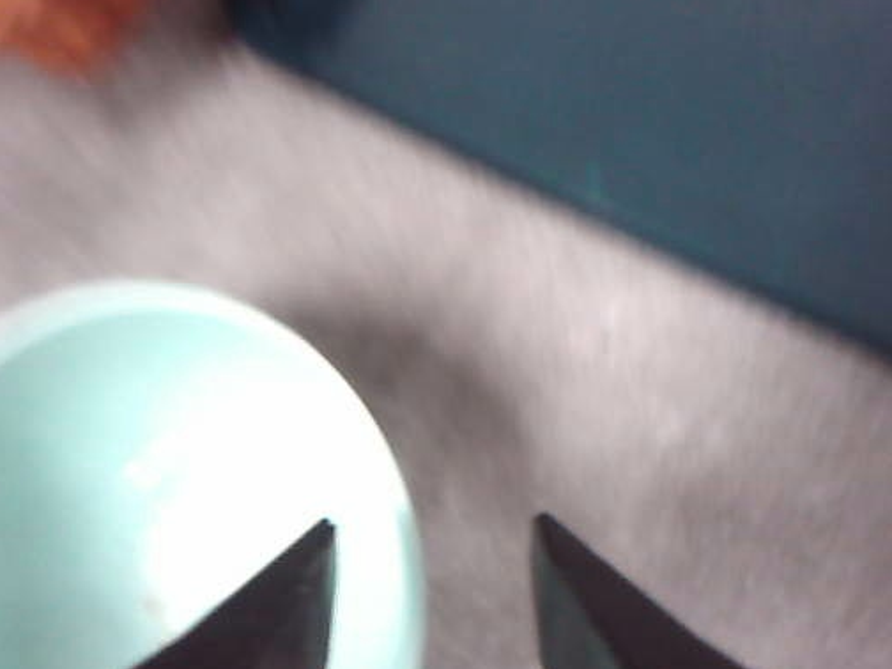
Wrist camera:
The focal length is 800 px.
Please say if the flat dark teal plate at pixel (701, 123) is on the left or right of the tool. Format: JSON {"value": "right"}
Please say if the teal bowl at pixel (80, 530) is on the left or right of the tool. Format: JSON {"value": "left"}
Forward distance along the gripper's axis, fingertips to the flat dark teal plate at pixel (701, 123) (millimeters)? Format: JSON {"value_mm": 106}
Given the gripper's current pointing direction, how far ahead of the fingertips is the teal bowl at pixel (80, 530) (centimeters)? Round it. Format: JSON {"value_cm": 7}
